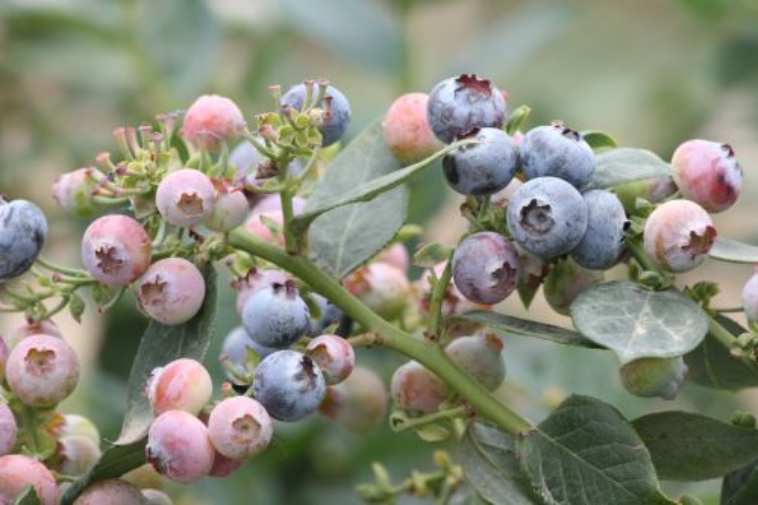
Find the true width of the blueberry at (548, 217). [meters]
0.015
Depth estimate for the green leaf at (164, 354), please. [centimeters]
43.0
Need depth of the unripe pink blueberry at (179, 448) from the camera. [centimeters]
40.2
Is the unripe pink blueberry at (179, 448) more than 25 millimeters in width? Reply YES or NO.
NO
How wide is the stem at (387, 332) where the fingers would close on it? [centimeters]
0.4
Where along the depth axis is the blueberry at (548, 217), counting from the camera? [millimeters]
398
